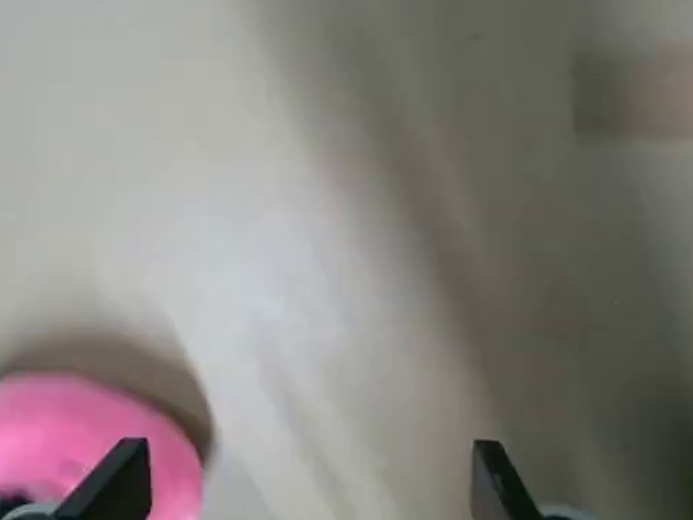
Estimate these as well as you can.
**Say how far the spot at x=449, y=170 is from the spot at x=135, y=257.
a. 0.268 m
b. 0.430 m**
a

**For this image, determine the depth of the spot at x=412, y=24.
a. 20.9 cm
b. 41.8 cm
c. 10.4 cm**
b

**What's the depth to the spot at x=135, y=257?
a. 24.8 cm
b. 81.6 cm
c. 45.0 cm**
c

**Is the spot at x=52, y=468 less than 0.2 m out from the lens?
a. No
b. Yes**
a

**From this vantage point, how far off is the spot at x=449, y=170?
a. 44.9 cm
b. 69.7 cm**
a

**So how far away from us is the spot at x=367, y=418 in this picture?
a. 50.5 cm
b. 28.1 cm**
a

